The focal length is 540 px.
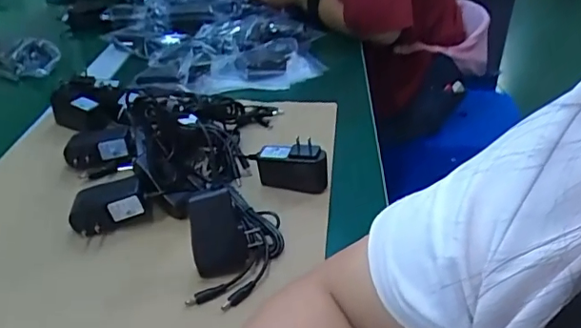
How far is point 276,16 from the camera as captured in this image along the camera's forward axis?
98.0 centimetres

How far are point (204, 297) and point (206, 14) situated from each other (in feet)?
2.06

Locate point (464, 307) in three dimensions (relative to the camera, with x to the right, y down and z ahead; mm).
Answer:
(81, 67, 253)

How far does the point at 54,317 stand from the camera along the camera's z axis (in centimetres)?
54.5

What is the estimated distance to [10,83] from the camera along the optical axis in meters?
0.90

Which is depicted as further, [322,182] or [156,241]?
[322,182]

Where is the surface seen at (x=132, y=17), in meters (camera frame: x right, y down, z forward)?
(-0.302, -0.280, 1.036)

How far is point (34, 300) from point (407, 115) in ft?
2.70

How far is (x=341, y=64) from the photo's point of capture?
2.942 feet

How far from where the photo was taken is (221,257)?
55.1 centimetres

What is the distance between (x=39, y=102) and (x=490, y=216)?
0.86m

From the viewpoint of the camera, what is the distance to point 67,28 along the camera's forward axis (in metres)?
1.08

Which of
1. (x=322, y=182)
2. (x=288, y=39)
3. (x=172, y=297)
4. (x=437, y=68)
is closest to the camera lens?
(x=172, y=297)

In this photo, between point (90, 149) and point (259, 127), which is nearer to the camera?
point (90, 149)

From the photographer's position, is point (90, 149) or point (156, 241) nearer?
point (156, 241)

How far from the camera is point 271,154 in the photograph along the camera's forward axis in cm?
57.3

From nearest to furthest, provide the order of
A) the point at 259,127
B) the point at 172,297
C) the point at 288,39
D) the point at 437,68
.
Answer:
the point at 172,297, the point at 259,127, the point at 288,39, the point at 437,68

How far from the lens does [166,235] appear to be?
52.0 centimetres

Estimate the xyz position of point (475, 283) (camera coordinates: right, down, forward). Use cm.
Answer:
(8.4, 5.4, 24.4)

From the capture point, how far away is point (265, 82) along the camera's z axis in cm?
81.9

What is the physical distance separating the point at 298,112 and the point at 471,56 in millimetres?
586

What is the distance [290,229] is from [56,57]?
558mm
